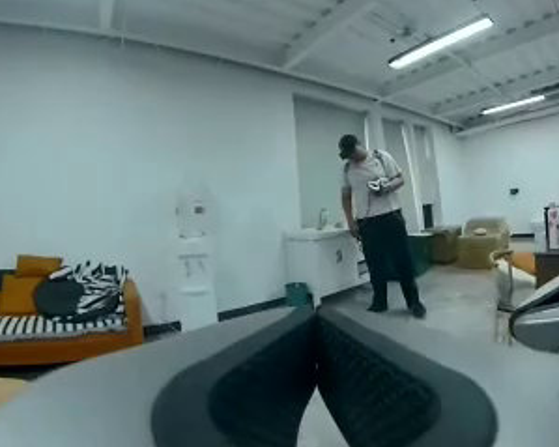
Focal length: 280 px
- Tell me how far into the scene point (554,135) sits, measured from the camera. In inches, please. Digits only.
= 150.3
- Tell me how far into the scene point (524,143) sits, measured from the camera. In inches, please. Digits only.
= 169.1
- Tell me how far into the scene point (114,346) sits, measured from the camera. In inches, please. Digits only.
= 70.1
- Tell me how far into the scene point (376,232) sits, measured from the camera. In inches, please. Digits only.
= 95.5
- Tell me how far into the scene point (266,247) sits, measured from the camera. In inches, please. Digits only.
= 123.3
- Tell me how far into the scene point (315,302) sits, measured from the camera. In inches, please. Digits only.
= 115.1
